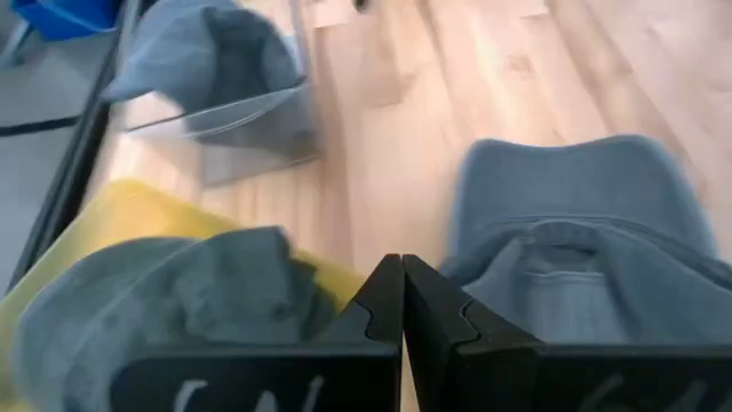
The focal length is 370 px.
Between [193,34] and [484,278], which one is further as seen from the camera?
[193,34]

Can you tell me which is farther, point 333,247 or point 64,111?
point 64,111

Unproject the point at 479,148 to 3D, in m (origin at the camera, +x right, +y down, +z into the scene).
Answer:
(0.094, -0.052, 0.315)

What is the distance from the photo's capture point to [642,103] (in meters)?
0.356

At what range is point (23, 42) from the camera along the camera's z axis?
213.0cm

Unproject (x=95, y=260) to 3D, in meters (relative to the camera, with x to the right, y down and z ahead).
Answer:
(-0.201, 0.037, 0.270)

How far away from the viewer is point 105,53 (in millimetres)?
2005

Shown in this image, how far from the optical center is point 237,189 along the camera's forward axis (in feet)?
1.194

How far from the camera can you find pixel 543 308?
0.817 ft

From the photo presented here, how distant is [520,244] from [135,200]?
312mm

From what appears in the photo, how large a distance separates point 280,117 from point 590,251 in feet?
0.843

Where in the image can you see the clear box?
(206,103)

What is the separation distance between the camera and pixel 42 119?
1.800 m

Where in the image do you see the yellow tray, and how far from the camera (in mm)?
[109, 212], 296 mm

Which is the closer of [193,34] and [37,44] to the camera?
[193,34]

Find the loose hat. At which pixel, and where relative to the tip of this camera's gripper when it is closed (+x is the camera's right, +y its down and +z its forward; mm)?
[595, 229], offset (158, -4, 164)

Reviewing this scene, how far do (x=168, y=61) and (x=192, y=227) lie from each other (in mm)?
134

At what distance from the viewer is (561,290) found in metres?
0.252

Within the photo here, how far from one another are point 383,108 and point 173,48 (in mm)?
200

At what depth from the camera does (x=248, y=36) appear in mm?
332
